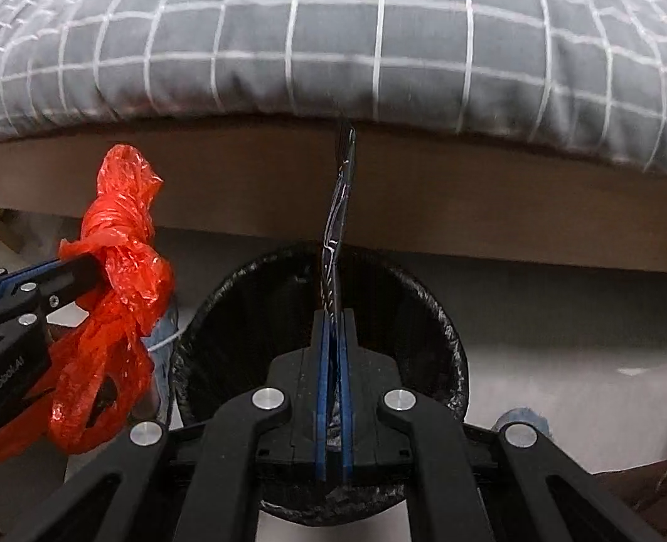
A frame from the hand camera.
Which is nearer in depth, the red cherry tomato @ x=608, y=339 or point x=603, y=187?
Not in frame
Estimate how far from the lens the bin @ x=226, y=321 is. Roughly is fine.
0.41 meters
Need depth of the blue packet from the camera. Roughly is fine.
Not in frame
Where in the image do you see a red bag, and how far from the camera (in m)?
x=119, y=284, 0.16 meters
